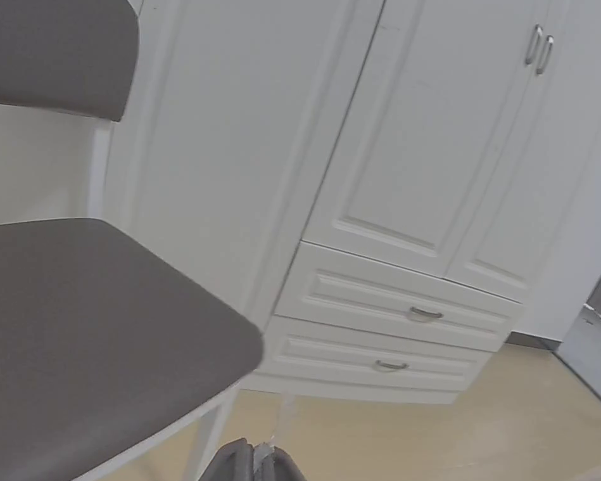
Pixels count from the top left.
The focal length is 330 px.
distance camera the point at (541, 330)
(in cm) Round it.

Maybe 198 centimetres.

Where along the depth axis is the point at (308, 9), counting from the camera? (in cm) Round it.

The camera is 52 centimetres from the point at (308, 9).

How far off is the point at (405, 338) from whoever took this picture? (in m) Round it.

Somewhere near 0.86 metres.

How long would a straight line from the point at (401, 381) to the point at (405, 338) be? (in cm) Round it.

Estimated: 19 centimetres.

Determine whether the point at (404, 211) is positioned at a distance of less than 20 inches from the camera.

no

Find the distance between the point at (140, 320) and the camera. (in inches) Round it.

11 inches, roughly.

